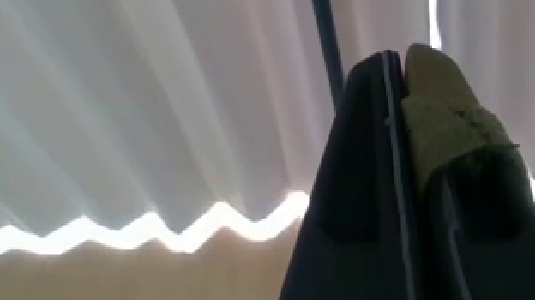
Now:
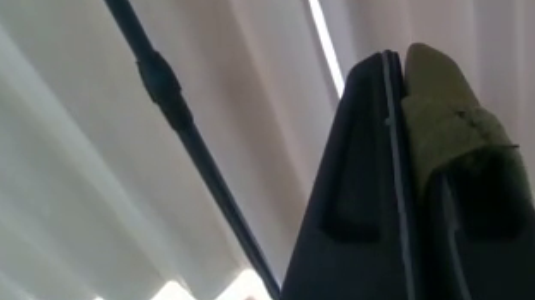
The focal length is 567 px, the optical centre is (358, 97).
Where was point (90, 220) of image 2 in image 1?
[157, 124]
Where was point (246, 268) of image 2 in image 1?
[297, 188]
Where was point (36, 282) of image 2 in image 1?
[98, 189]
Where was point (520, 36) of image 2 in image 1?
out of view
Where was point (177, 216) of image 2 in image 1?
[243, 123]
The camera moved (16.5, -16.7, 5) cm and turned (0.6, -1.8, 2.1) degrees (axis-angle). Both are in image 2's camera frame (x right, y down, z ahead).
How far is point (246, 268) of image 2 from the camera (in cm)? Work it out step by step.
Match in image 1: (297, 188)
Lens distortion: small
With the camera's turn undone = (297, 188) rotated by (-0.6, 1.8, -2.1) degrees = (318, 196)
Shift in x = 318 - 246 = 72 px
Pixels from centre = 318 - 358 = -40 px
Depth = (focal length * move right - pixels from centre * move ahead) / shift = (567 * 16.5 - (-40) * 5) / 72 = (9355.5 - (-200)) / 72 = 9555.5 / 72 = 132.7 cm
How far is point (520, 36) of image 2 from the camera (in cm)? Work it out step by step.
Match in image 1: out of view, so can't triangulate
Estimated depth ≈ 85.5 cm
